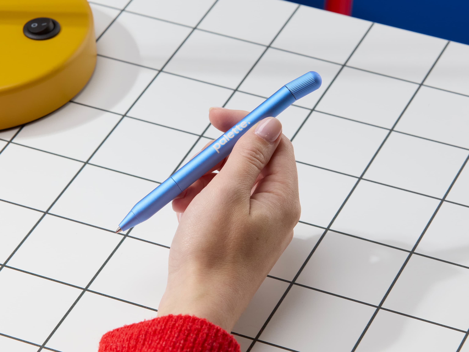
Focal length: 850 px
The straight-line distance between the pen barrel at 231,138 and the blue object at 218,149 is 0.4 in.
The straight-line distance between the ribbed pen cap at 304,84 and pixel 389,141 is 4.7 in.
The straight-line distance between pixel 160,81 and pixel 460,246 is 9.1 in.
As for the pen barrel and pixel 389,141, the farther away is pixel 389,141.
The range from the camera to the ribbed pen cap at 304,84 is 17.7 in.
